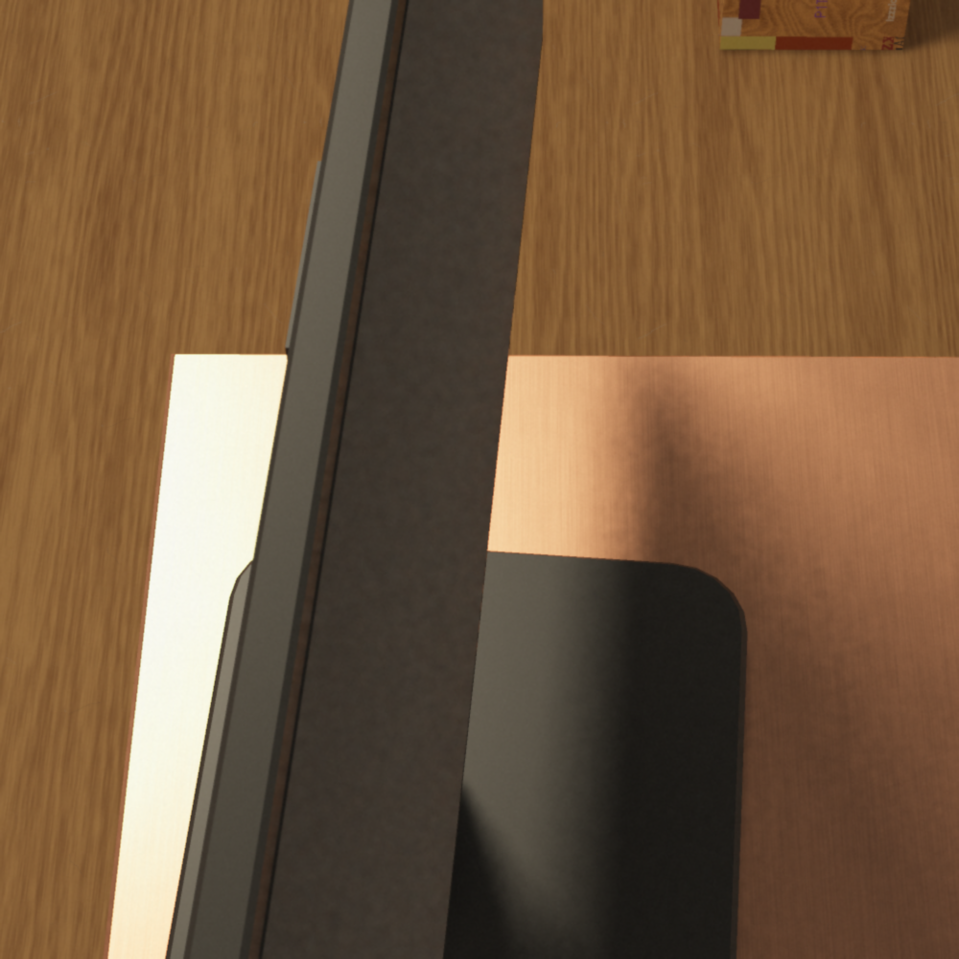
Question: Report the point-to-point distance between the point at (x=677, y=269) and the point at (x=443, y=16). Measure in metres. Number only.
Answer: 1.633

Question: If you stretched a string from the point at (x=38, y=201) straight to the point at (x=674, y=641), how long would it be? Measure in metres. Number only.
Answer: 1.439

Question: Distance of the point at (x=443, y=16) from the lens? Measure in metres. Number only.
Answer: 0.491

Question: Not the pixel distance, the real one: how far is the point at (x=569, y=901) from the point at (x=320, y=270)? Measure in metres. Number only.
Answer: 0.427

